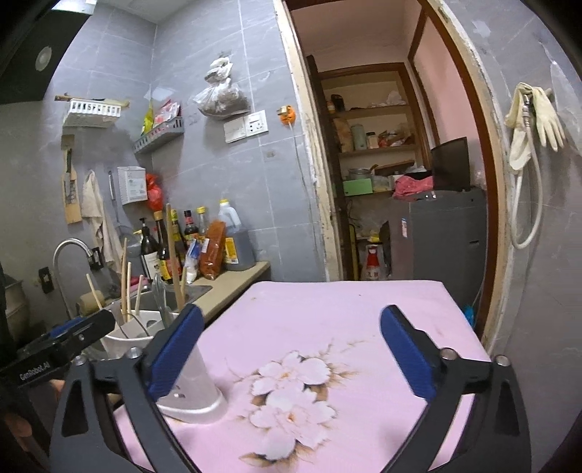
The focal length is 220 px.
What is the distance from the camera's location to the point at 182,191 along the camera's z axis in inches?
34.39

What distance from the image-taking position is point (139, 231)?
2.602ft

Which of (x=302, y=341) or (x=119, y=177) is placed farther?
(x=119, y=177)

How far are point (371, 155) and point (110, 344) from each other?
2046 millimetres

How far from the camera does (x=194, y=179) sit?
2.760 feet

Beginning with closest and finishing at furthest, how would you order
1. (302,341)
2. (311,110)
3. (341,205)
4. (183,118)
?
(302,341), (311,110), (183,118), (341,205)

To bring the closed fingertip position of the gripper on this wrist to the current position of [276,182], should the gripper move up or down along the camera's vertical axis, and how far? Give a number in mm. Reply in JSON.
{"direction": "up", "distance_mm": 245}

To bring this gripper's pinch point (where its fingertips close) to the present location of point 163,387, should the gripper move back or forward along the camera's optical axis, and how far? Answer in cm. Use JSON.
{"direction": "back", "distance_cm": 6.6}

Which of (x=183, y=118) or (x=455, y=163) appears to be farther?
(x=455, y=163)

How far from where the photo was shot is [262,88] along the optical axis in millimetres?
669

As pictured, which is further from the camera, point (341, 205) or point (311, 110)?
point (341, 205)

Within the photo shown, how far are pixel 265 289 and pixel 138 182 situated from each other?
2.330ft

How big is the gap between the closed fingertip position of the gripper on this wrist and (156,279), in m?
0.190

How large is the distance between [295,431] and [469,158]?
4.352 feet

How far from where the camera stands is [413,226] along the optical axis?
954mm

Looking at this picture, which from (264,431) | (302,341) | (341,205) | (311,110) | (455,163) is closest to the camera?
(264,431)

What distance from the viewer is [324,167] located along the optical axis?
709 mm

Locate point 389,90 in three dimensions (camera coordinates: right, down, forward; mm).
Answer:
(936, -1413, 1559)

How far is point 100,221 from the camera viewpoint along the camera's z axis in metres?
0.594

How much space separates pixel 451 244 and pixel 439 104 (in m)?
1.042

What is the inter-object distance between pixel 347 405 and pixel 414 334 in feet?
0.600

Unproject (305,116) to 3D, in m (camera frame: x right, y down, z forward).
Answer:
(0.058, -0.427, 0.669)

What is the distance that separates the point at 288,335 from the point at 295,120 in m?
0.650

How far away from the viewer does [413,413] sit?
0.153 meters

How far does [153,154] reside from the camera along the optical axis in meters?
0.885

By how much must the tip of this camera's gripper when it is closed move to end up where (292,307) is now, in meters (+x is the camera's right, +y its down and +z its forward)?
(0.006, 0.094, 0.313)

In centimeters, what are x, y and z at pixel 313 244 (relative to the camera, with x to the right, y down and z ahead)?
(8.4, 0.4, 76.5)
